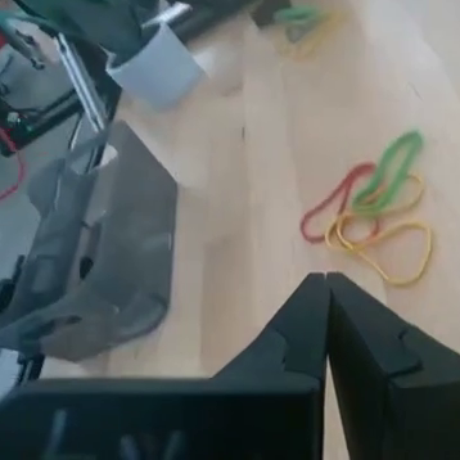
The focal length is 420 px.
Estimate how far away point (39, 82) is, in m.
3.56
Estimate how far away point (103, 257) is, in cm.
28.9
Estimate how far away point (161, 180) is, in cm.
40.4
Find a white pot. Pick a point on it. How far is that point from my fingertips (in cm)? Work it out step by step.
Where the fingertips would meet: at (323, 297), depth: about 10.9 cm
White pot: at (158, 76), depth: about 51.6 cm
Forward = object depth - fingertip depth = 51.6 - 10.9 = 40.7 cm
Right of the fingertips: about -16.4 cm
Down from the fingertips: about -20.5 cm
Straight-line distance = sqrt(forward^2 + right^2 + down^2) = sqrt(40.7^2 + (-16.4)^2 + (-20.5)^2) = 48.4 cm
